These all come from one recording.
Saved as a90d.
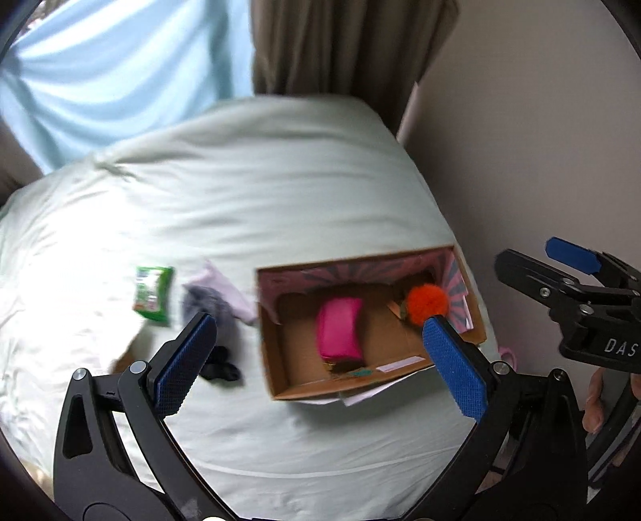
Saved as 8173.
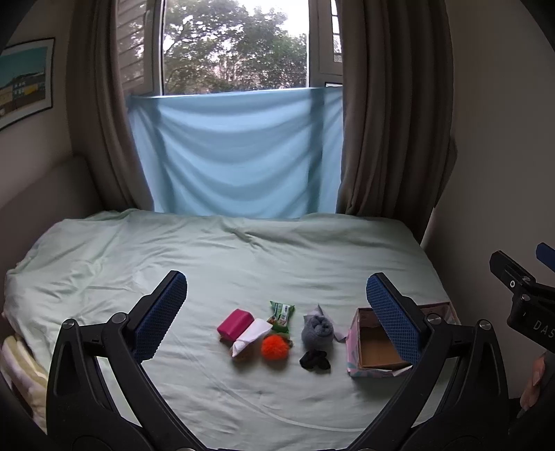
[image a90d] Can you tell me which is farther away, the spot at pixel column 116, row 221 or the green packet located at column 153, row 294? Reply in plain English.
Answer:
The spot at pixel column 116, row 221 is the farther one.
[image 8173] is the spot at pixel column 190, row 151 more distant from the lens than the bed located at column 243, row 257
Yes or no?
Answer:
Yes
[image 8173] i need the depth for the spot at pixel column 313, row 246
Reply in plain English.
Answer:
Roughly 0.884 m.
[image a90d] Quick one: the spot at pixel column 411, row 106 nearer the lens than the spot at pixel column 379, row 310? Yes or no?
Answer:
No
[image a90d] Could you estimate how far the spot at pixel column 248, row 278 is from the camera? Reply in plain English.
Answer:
Roughly 0.445 m.
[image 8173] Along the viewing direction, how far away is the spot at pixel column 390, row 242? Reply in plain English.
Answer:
Looks like 0.873 m.
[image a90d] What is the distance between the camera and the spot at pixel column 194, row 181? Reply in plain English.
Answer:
The depth is 0.531 m.
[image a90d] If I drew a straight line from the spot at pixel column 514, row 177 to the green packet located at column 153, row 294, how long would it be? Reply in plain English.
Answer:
My estimate is 0.787 m.
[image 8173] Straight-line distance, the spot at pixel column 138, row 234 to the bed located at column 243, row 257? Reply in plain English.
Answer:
~0.591 m
